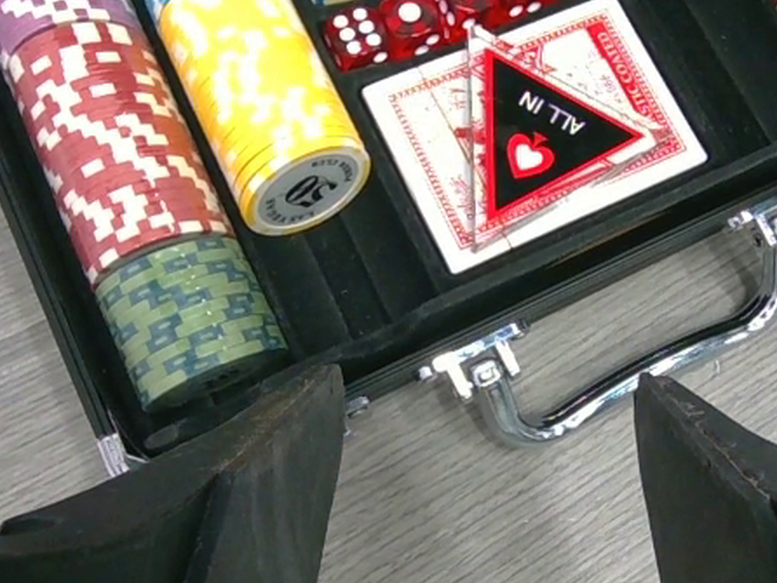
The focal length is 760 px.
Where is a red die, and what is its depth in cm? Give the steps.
Location: (359, 42)
Endpoints: (347, 9), (365, 65)
Span in the image = √((365 − 347)² + (65 − 9)²) = 59 px
Actual span ≈ 1.9 cm
Distance from the camera = focal length × actual span ÷ span in the image = 760 × 1.9 ÷ 59 = 24.5 cm
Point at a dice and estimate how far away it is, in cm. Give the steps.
Location: (410, 13)
Endpoints: (385, 30), (440, 14)
Span in the image = √((440 − 385)² + (30 − 14)²) = 57 px
Actual span ≈ 1.8 cm
Distance from the camera = focal length × actual span ÷ span in the image = 760 × 1.8 ÷ 57 = 24.0 cm
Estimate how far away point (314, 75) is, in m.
0.211
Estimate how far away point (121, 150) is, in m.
0.193
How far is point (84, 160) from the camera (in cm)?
19.2
